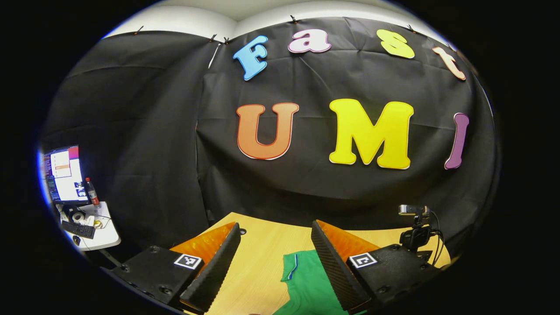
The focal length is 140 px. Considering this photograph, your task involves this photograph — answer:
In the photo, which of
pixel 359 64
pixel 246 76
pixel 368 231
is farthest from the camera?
pixel 246 76

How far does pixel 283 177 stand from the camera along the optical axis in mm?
540

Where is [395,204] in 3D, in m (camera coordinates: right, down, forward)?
(0.477, 0.217, 0.404)

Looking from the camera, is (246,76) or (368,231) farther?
(246,76)

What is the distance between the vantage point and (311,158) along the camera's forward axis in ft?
1.641

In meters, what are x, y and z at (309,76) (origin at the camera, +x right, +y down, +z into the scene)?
(0.117, -0.364, 0.461)

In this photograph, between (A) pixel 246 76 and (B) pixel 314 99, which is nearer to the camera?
(B) pixel 314 99

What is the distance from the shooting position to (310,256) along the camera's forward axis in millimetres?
346

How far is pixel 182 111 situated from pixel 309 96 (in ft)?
2.028

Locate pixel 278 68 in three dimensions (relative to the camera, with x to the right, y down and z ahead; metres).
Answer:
(-0.008, -0.445, 0.503)

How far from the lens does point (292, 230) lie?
50.5cm

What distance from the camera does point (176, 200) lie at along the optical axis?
56.0 cm

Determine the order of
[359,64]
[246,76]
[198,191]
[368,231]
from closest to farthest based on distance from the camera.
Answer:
[359,64] < [368,231] < [246,76] < [198,191]

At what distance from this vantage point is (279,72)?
0.506m

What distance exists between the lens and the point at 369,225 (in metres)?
0.460

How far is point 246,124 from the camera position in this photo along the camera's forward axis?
57.2cm

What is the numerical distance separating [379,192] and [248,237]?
1.762 feet

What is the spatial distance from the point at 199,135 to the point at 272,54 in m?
0.589

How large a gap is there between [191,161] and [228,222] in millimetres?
414

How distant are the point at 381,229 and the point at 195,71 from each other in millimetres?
1331

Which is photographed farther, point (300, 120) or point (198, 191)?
point (198, 191)

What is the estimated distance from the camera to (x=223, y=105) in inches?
23.53

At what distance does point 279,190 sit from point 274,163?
12.6 cm
